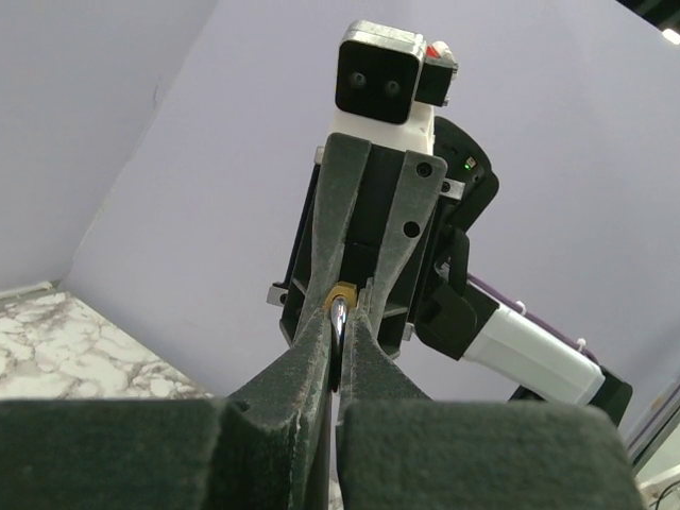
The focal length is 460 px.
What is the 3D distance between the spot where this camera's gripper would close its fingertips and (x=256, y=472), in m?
0.106

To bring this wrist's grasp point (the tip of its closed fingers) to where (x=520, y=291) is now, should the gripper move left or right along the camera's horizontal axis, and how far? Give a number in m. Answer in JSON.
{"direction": "right", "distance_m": 0.306}

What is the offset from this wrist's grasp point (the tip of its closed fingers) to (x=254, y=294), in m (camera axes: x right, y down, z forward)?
(-0.160, 0.054, 0.723)

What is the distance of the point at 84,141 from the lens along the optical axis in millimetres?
763

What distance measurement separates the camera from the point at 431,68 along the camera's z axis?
0.230m

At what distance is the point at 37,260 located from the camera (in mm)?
842

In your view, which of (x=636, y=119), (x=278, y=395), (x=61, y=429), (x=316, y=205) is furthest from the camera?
(x=636, y=119)

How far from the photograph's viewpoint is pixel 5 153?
25.56 inches

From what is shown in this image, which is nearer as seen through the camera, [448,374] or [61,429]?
[61,429]

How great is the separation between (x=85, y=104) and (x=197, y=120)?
0.619ft

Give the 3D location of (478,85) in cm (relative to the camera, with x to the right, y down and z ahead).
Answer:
(22.9, -27.9, 74.7)

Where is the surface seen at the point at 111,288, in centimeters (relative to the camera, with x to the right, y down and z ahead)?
(-44.8, 6.6, 92.3)

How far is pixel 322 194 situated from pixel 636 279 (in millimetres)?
722

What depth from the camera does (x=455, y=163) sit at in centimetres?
30.6

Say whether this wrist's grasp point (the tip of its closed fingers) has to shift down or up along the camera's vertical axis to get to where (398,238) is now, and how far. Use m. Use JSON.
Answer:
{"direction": "up", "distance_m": 0.028}

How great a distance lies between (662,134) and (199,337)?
0.881 meters

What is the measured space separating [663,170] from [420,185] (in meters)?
0.695

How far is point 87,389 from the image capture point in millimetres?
701

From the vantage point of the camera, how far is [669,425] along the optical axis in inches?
28.07

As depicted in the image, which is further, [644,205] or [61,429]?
[644,205]

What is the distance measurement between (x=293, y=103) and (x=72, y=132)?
353mm

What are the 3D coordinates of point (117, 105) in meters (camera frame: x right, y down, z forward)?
(-0.368, -0.247, 0.780)

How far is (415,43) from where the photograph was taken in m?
0.231

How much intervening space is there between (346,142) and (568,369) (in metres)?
0.328

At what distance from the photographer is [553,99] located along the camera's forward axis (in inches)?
28.69

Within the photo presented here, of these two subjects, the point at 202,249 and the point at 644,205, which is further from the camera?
the point at 202,249

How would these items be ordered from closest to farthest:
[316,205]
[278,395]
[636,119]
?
[278,395], [316,205], [636,119]
